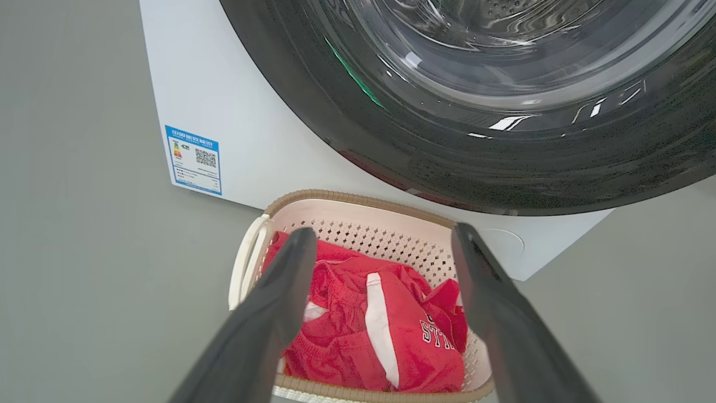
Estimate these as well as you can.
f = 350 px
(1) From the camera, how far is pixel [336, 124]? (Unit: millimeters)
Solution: 338 millimeters
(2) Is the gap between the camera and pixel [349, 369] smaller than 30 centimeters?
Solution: No
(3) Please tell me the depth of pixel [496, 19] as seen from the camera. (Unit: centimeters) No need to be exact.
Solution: 29 centimeters
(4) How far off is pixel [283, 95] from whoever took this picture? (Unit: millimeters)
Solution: 331 millimeters
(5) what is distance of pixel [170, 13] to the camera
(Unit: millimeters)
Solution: 316 millimeters
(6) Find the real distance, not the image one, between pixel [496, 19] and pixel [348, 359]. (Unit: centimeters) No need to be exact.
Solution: 36 centimeters
